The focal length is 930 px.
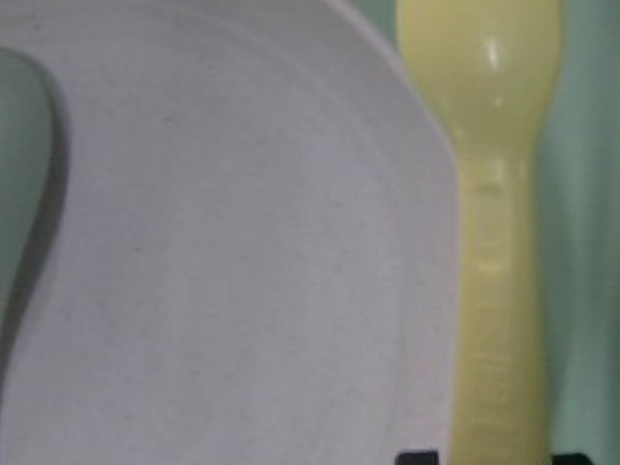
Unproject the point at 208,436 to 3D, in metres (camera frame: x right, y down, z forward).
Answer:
(-0.024, 0.049, 0.231)

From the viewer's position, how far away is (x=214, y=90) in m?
0.221

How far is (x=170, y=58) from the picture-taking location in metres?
0.222

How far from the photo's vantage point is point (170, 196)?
226mm

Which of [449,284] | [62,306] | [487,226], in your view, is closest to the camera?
[487,226]

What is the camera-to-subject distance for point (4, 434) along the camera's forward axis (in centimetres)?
24.0

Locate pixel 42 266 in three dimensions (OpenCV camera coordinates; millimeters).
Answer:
(-64, 8, 234)

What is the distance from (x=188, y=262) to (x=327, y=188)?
0.124 feet

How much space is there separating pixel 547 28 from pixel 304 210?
3.19 inches

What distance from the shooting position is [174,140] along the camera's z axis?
22.4cm

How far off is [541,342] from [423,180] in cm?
6.6

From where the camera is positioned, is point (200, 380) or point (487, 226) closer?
point (487, 226)

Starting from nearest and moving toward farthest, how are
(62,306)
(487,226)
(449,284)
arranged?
(487,226)
(449,284)
(62,306)

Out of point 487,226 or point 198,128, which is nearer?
point 487,226

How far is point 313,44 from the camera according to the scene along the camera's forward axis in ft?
0.696

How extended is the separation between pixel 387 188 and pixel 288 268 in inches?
1.21

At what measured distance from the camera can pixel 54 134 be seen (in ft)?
0.751

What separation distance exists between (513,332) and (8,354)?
137mm

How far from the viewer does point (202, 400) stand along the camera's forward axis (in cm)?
23.0

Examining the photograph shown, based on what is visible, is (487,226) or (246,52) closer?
(487,226)

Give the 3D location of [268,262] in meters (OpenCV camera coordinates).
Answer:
(-0.010, 0.007, 0.223)

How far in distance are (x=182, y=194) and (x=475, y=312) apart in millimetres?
95

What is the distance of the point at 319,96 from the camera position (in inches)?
8.50
